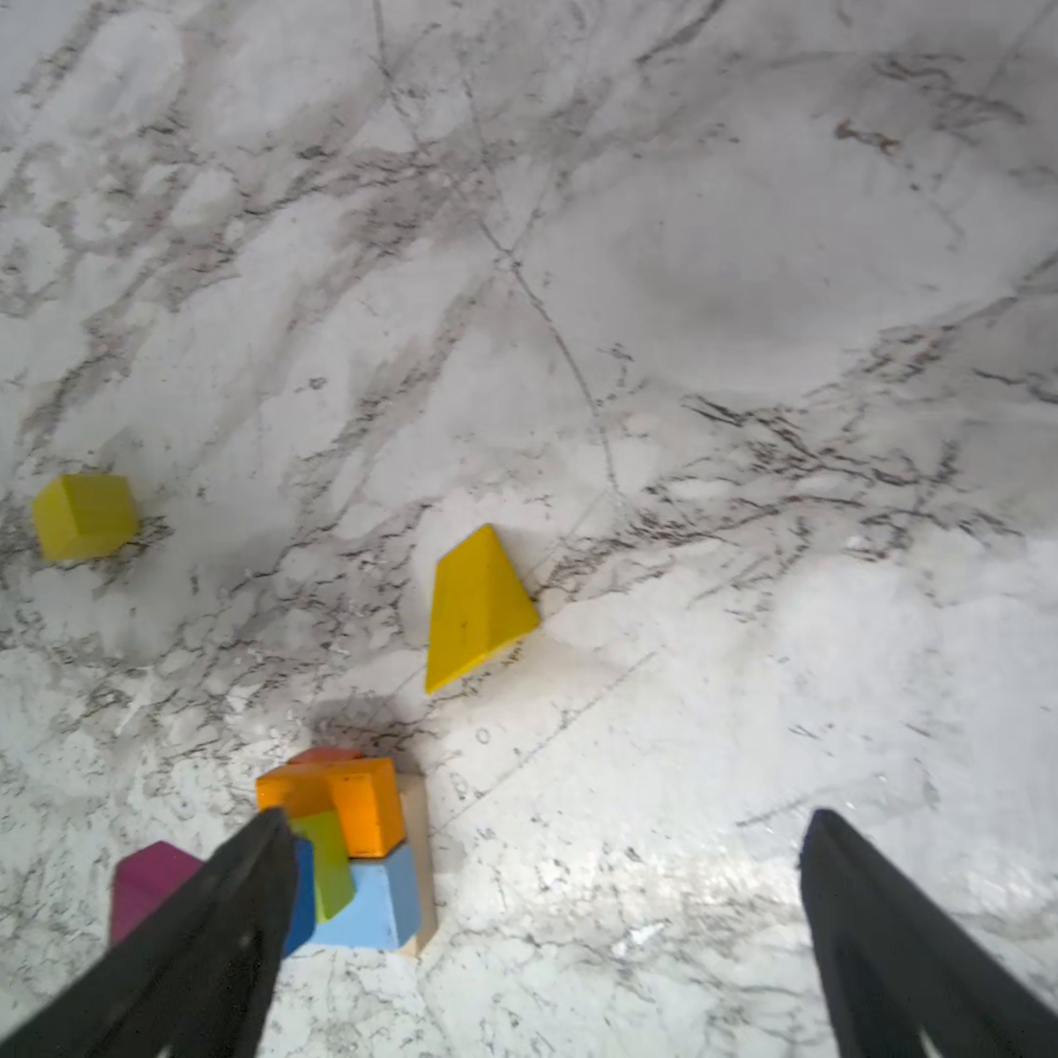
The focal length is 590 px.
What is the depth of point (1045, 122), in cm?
15.6
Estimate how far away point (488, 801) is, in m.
0.23
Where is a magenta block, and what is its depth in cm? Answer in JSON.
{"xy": [154, 872], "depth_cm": 17.0}
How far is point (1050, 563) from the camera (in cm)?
15.8
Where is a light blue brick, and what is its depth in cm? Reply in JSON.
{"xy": [377, 923], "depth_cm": 20.9}
